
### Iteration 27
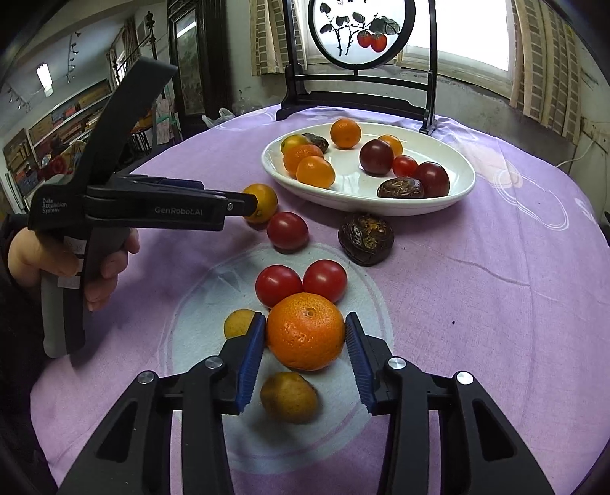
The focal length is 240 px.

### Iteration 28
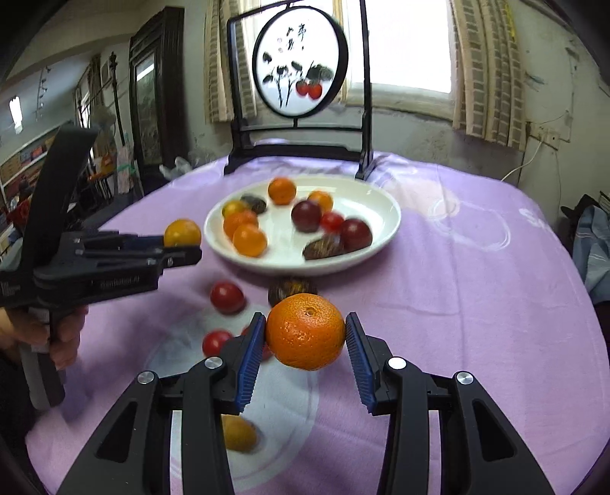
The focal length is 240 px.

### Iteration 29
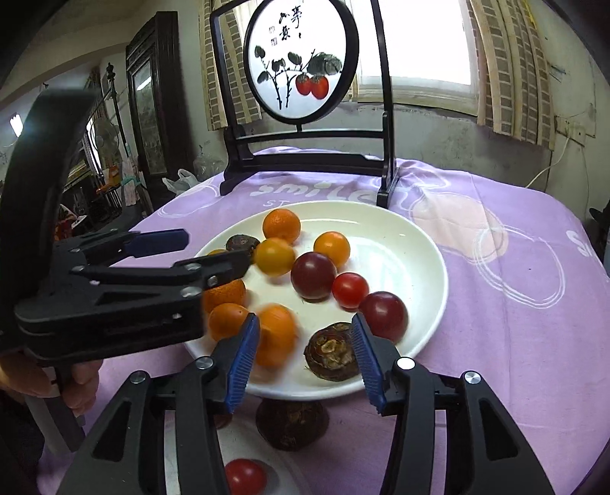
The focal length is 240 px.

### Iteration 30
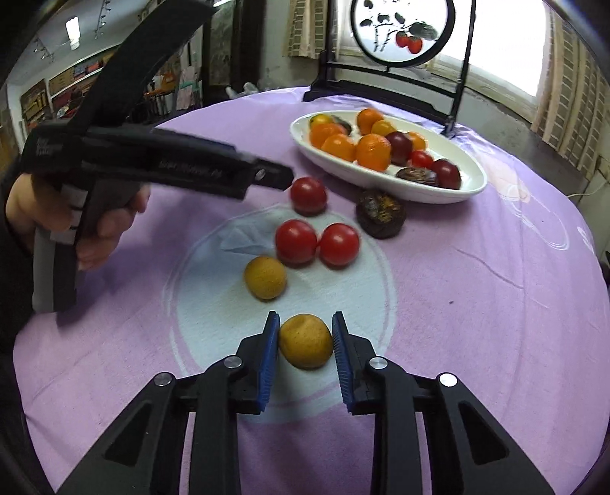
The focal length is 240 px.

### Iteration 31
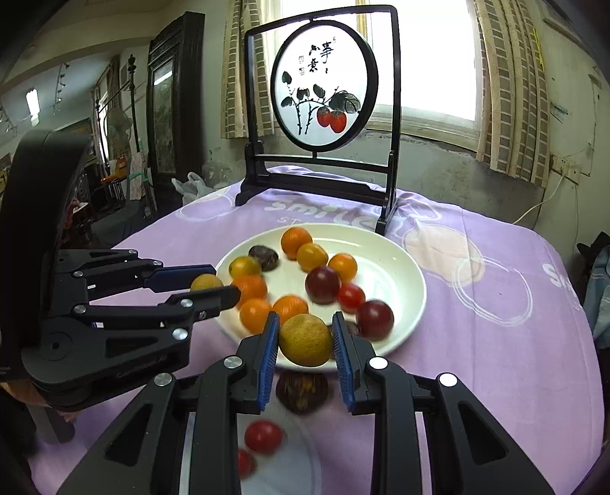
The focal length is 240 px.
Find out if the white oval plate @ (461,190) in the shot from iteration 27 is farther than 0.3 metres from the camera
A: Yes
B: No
B
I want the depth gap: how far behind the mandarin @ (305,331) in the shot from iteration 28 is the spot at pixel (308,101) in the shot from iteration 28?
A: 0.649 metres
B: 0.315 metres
B
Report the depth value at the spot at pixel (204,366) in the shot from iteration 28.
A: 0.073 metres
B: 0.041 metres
A
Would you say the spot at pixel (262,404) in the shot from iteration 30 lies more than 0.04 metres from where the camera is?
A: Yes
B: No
A
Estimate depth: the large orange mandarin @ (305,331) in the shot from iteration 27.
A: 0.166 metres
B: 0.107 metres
B
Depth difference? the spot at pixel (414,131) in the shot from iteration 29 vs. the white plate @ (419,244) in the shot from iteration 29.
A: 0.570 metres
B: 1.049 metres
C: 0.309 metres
A
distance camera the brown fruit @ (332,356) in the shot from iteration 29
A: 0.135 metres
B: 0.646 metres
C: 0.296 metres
A
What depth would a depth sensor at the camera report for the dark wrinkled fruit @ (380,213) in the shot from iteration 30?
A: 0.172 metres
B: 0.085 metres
A
